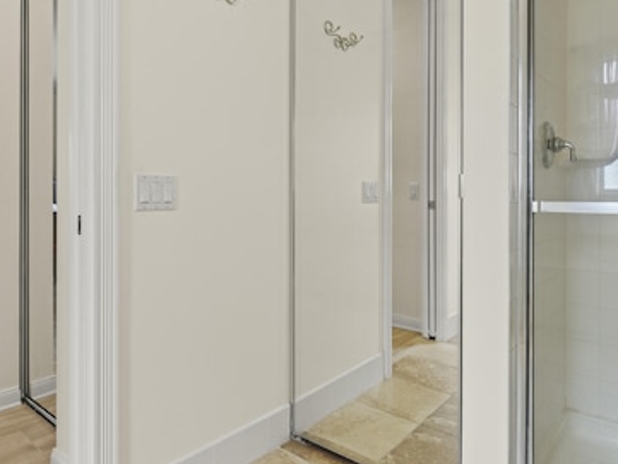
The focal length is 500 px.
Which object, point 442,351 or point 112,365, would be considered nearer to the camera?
point 112,365

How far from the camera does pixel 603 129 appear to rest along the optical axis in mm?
1816

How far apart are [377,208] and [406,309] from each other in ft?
1.24

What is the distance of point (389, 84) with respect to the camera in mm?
1852

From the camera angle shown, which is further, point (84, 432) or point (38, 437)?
point (38, 437)

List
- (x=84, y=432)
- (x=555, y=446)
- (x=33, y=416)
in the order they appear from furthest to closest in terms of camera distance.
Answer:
(x=33, y=416)
(x=555, y=446)
(x=84, y=432)

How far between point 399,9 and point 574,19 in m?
0.55

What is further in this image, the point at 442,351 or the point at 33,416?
the point at 33,416

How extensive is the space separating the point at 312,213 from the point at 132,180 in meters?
0.82

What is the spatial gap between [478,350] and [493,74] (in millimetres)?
832

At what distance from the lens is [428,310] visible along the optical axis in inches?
73.3

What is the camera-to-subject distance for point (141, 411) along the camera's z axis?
5.04ft

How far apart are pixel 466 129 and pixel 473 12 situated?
0.35m

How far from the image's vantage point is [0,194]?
2151mm

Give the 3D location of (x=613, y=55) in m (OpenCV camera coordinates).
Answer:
(0.97, -0.58, 1.78)

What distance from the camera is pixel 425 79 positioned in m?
1.77

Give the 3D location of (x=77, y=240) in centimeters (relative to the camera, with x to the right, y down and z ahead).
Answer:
(-67, 3, 137)

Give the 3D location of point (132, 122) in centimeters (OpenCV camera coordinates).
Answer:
(-54, -33, 144)

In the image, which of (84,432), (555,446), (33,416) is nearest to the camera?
(84,432)

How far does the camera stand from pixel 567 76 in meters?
1.79

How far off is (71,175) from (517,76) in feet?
4.41

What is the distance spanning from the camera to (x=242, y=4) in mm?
1781

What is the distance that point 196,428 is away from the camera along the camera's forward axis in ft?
5.64
